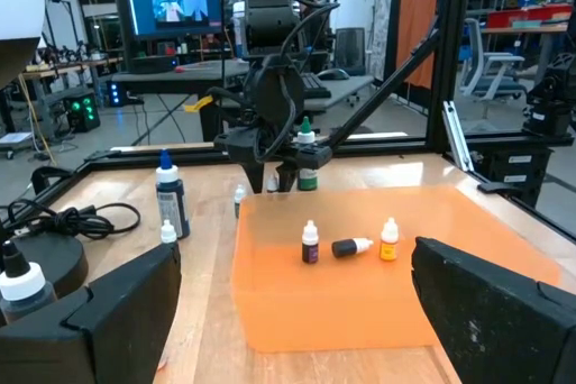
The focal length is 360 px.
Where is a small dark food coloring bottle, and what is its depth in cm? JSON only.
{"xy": [310, 238], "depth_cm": 40.4}
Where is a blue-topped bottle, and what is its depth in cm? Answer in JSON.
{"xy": [171, 189], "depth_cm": 45.2}
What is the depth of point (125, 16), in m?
1.139
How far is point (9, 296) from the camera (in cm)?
24.2
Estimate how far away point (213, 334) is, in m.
0.317
